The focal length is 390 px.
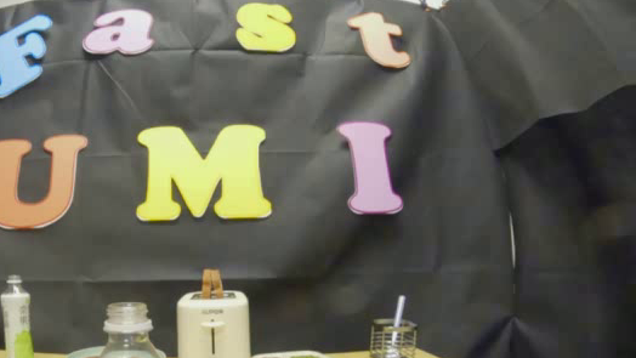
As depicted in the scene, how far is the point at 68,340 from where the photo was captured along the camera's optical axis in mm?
683

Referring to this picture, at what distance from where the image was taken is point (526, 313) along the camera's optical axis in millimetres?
951

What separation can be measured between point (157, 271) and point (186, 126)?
1.387 feet

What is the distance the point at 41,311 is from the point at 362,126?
3.261 feet

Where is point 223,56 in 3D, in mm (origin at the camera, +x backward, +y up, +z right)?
(-1048, 412, -233)

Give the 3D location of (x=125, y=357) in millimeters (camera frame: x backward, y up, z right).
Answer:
(-168, -107, -100)

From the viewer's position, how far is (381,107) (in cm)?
113.5

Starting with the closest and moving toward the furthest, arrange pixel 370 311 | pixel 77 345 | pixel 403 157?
pixel 77 345
pixel 370 311
pixel 403 157

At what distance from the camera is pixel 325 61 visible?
1141mm

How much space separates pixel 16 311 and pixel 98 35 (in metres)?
0.91

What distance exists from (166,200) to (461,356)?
920mm

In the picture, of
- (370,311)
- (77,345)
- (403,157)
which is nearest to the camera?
(77,345)

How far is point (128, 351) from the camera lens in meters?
0.17

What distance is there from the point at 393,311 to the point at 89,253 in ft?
2.55

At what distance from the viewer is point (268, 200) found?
945mm

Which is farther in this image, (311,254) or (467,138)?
(467,138)

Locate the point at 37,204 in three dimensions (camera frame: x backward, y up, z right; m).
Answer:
(-0.767, -0.033, -0.662)

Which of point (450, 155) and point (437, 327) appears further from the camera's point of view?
point (450, 155)

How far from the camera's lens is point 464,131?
1.16m

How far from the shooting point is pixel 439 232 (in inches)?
41.79

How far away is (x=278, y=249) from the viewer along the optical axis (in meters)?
0.91

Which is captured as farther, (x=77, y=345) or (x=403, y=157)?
(x=403, y=157)

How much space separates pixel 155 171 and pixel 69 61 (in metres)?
0.49
